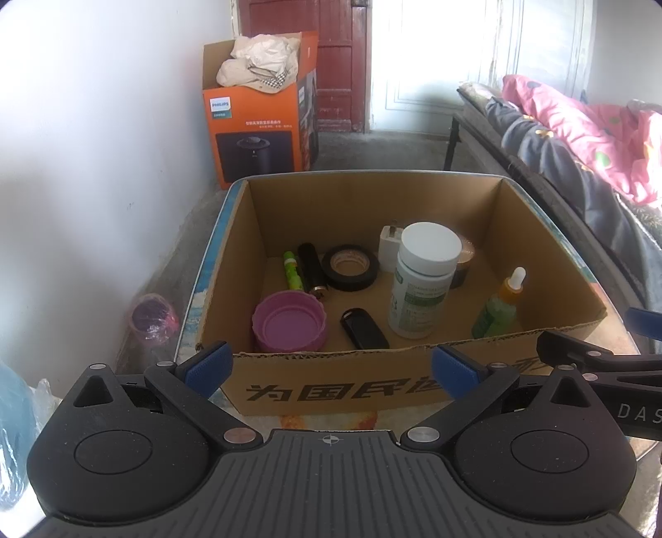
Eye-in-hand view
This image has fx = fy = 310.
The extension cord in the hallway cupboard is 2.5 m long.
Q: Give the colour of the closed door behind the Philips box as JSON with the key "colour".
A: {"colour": "red"}
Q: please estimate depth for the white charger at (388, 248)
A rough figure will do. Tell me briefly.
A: 334 mm from the camera.
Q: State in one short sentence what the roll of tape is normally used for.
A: It is normally used for sticking, sealing or wrapping things.
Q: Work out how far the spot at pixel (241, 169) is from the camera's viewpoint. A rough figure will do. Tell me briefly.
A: Maybe 1302 mm.
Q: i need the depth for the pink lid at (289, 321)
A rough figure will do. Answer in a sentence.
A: Its depth is about 301 mm.
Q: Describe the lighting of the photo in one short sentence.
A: The room is lit by soft, fairly even light, with the wall on the left looking bright.
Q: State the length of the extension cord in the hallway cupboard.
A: 2.5 m
